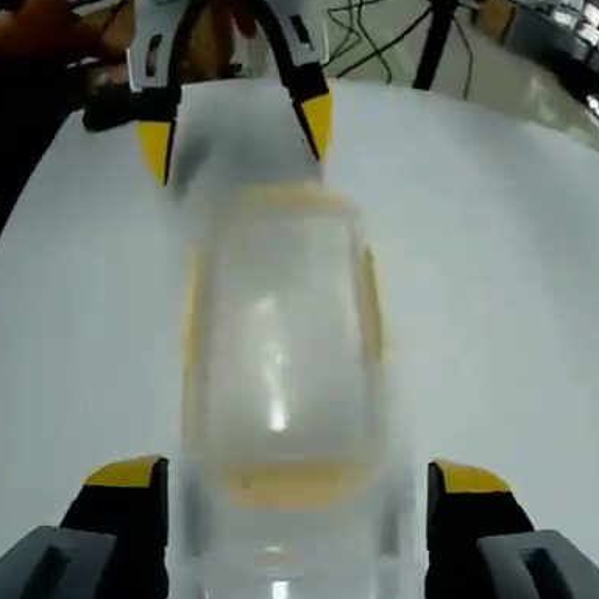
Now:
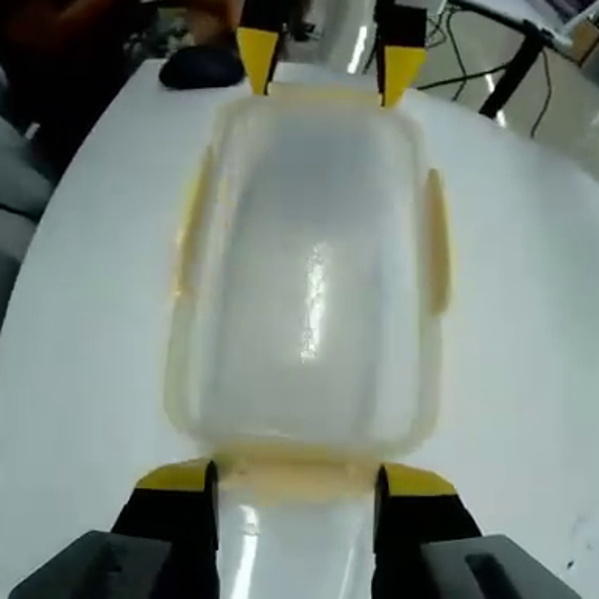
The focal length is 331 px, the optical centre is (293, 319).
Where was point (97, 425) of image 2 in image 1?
[53, 480]
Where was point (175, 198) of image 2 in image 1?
[107, 229]
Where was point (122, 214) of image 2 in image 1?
[58, 255]
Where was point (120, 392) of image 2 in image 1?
[71, 440]
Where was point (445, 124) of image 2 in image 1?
[375, 107]
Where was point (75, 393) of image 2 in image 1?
[28, 449]
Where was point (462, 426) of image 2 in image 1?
[472, 407]
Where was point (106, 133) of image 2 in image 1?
[41, 183]
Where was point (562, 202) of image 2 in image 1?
[515, 156]
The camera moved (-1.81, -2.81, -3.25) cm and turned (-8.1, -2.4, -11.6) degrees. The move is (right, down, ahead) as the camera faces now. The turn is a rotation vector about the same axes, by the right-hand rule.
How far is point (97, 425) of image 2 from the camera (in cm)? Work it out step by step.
Same point in image 1: (53, 480)
Lens distortion: too large to triangulate
Estimated depth ≈ 19.6 cm
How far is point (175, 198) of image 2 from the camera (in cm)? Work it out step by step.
Same point in image 1: (107, 229)
Lens distortion: too large to triangulate
Estimated depth ≈ 24.1 cm
